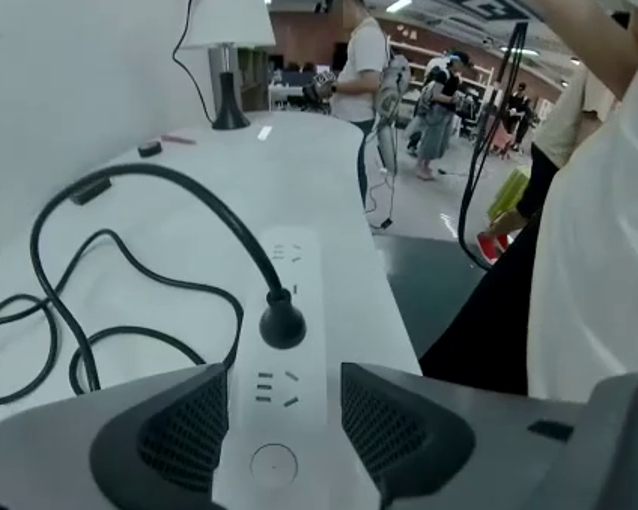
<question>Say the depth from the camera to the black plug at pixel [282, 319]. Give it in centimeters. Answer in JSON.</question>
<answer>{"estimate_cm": 12.3}</answer>
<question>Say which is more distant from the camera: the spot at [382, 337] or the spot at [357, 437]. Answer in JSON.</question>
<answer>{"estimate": "spot at [382, 337]"}</answer>
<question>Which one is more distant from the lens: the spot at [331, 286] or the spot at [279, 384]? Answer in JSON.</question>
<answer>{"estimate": "spot at [331, 286]"}</answer>
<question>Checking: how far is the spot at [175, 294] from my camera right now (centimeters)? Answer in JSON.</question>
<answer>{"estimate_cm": 17.0}</answer>
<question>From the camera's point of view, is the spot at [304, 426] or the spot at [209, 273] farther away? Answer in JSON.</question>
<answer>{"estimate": "spot at [209, 273]"}</answer>
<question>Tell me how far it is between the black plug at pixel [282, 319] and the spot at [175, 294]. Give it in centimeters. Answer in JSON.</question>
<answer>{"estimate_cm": 11.2}</answer>
